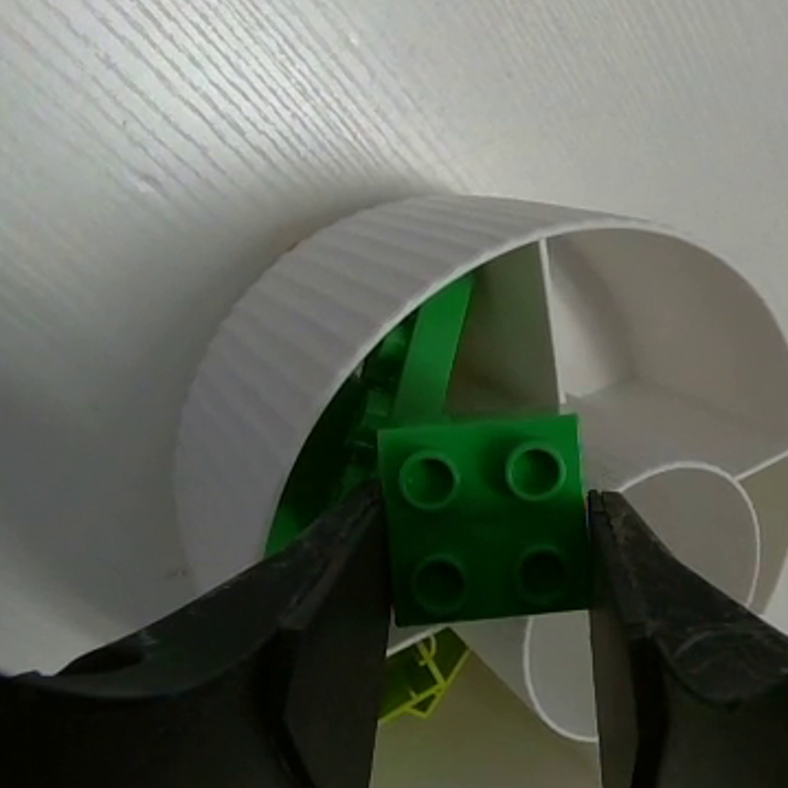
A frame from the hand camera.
Prompt: What's the actual width across the dark green lego @ (483, 497)? Roughly is fine. Tell me briefly.
Response: Maybe 3 cm.

Prompt: Tell me the distance from the viewpoint to the white divided container @ (606, 317). Roughly is fine. Answer in a sentence.
Response: Its depth is about 25 cm.

Prompt: please estimate depth for the dark green lego @ (483, 497)
Roughly is fine. Tell me briefly.
Response: Somewhere near 13 cm.

